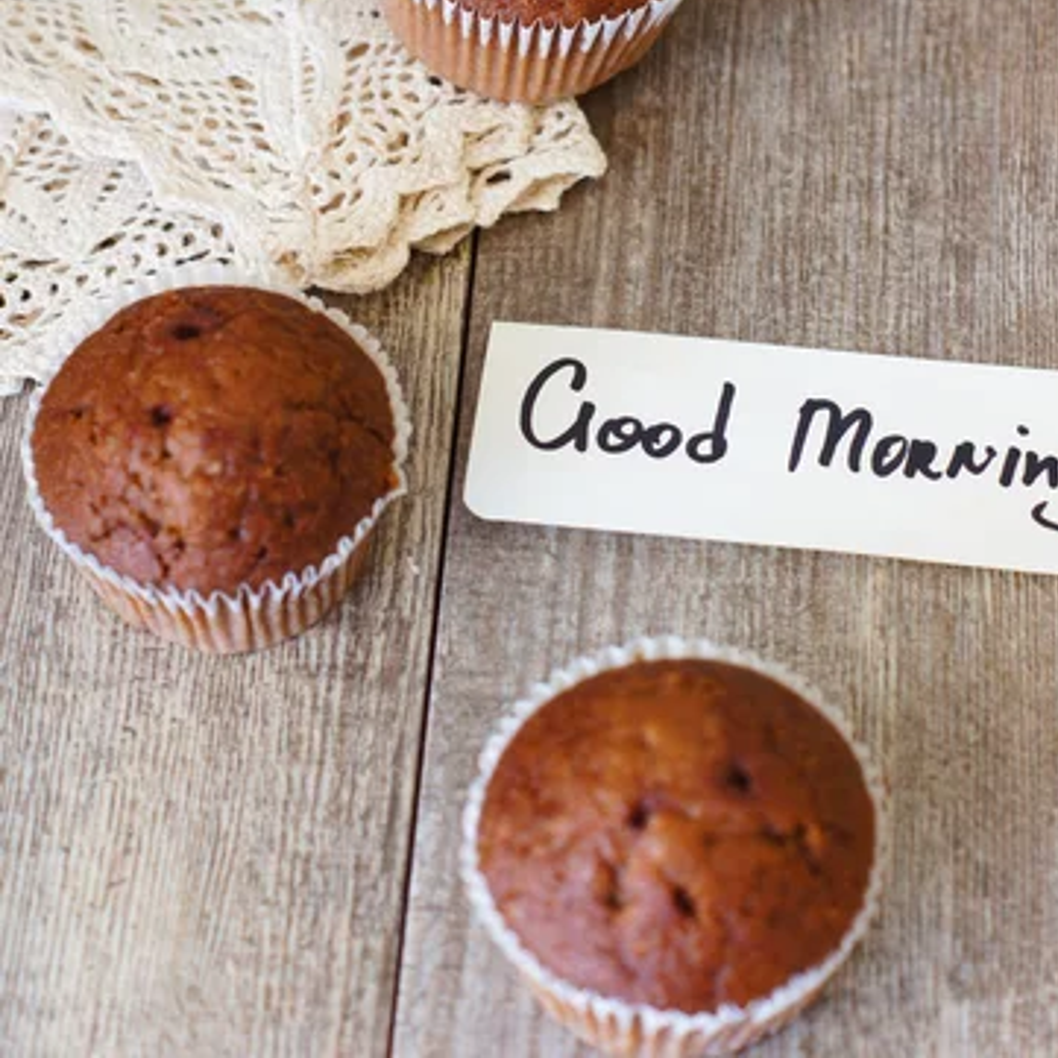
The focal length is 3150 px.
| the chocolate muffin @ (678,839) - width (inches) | 2.6 |
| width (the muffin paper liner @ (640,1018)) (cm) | 6.9 |
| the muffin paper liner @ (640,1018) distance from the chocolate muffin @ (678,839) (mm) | 31 |
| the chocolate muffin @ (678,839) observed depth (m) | 0.512 |
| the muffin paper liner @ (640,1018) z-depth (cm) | 51.7 |
